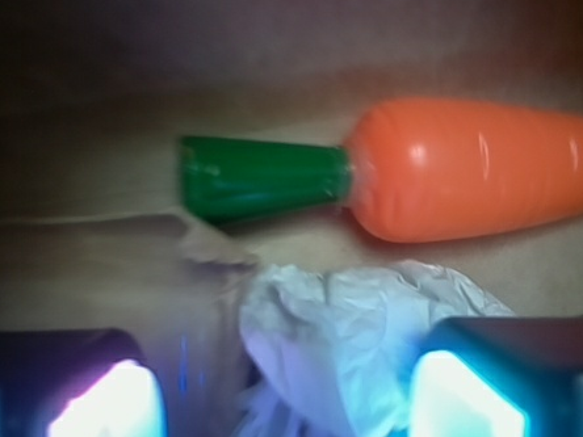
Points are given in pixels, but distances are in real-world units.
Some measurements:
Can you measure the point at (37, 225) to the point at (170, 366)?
The distance from the point at (37, 225) to the point at (170, 366) is 0.038 m.

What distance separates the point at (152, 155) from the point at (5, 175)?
distance from the point at (152, 155) to the point at (5, 175) is roughly 0.029 m

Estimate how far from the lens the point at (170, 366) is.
In this image, the depth of the point at (170, 366) is roughly 0.083 m.

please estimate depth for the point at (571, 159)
The estimated depth of the point at (571, 159) from the camera is 0.084 m.

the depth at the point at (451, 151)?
Measured from the camera, the point at (451, 151) is 0.078 m away.

